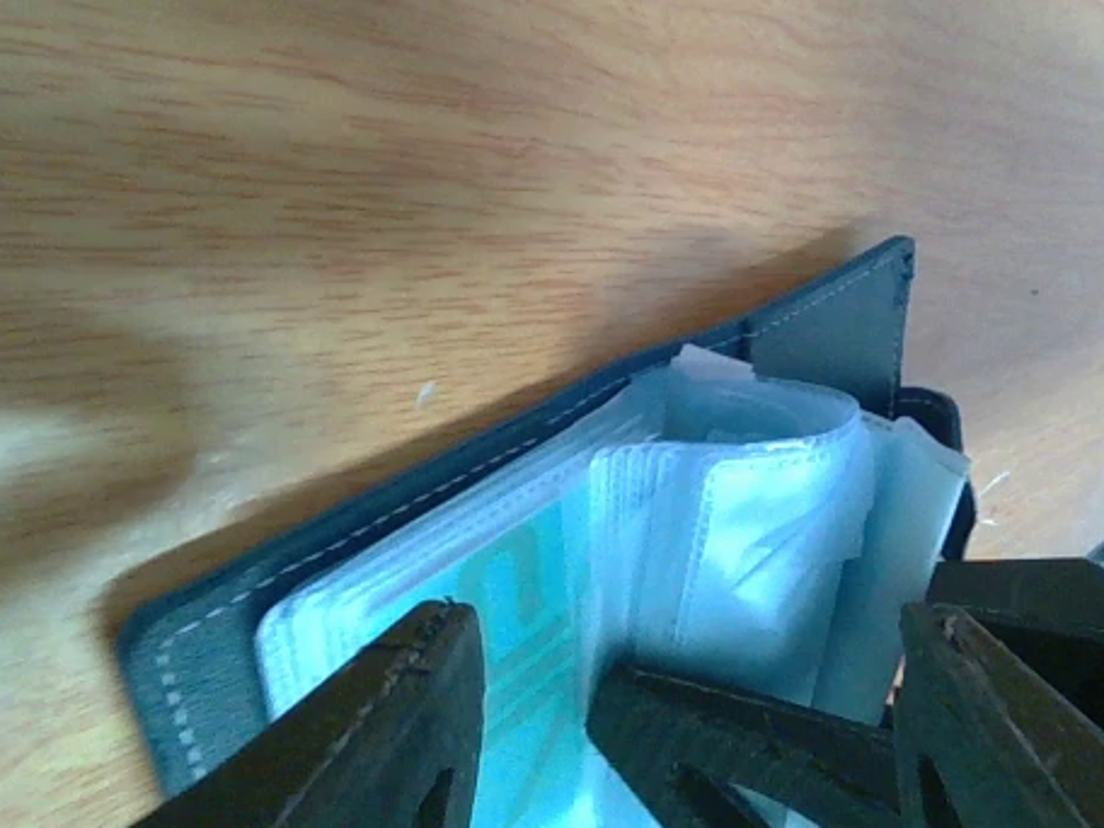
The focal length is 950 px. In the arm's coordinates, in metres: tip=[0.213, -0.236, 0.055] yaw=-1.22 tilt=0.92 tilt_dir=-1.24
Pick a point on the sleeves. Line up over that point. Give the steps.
Sleeves: pixel (739, 497)
Spot straight below the gripper: (426, 496)
Error right in the image ≈ 0.034 m
Error up in the image ≈ -0.008 m
Image right, in the arm's axes = (cos(yaw), sin(yaw)) = (cos(-1.22), sin(-1.22)) = (0.344, -0.939)
Image up, in the arm's axes = (-sin(yaw), cos(yaw)) = (0.939, 0.344)
Move = error right · image right + error up · image up = 0.034 · (0.344, -0.939) + (-0.008) · (0.939, 0.344) = (0.004, -0.035) m
New position = tip + move = (0.213, -0.236) + (0.004, -0.035) = (0.217, -0.271) m
Distance to move = √(0.004² + (-0.035)²) = 0.035 m
Lined up already (within 0.02 m)? 0.035 ≥ 0.02, so no
